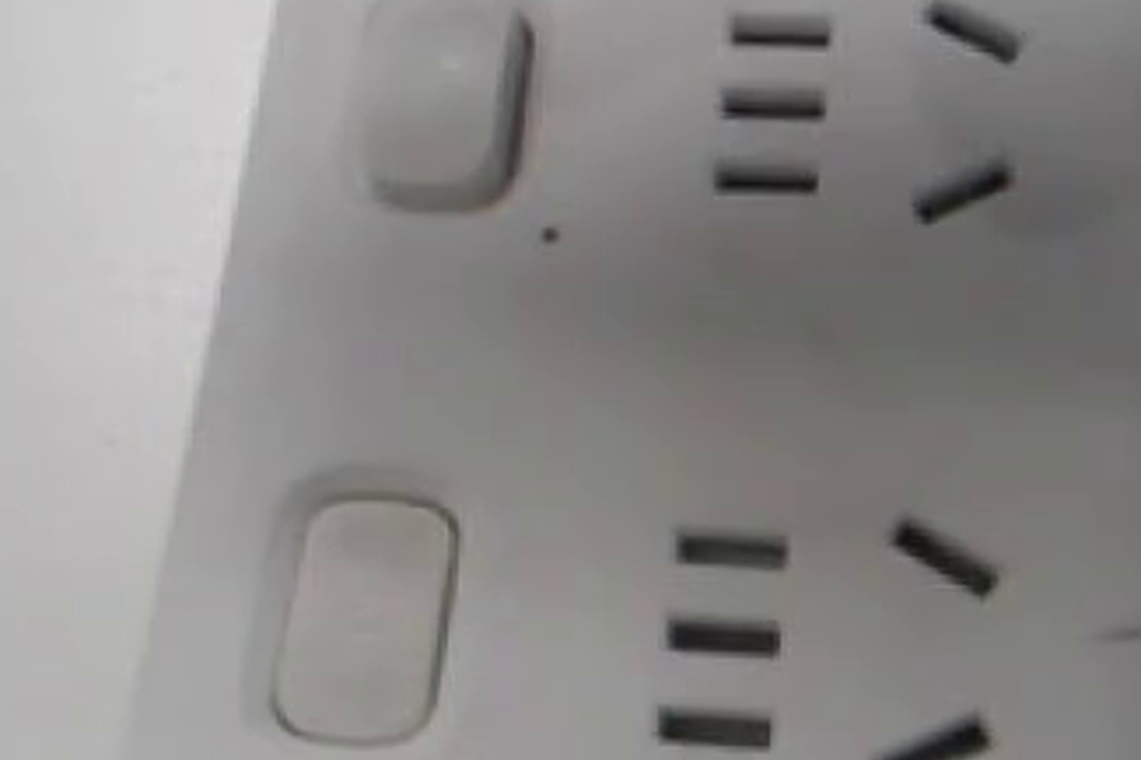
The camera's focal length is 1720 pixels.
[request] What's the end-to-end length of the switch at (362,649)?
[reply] That's around 17 mm.
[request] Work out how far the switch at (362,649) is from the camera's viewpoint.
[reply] The depth is 117 mm.
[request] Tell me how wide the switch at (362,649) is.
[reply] I'd estimate 11 mm.
